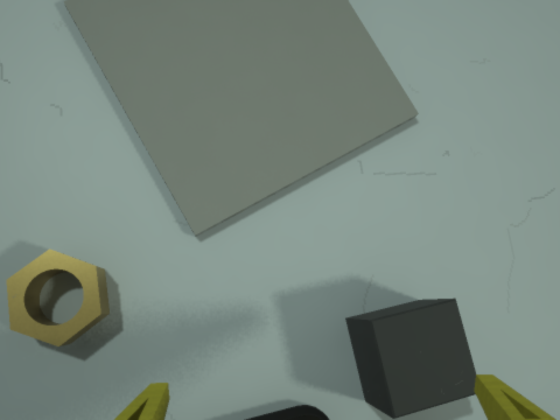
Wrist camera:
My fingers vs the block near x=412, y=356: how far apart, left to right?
right: 1.1 inches
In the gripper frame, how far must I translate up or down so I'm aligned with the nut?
up: 0.3 inches
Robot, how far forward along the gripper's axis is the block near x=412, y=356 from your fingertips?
1.0 inches
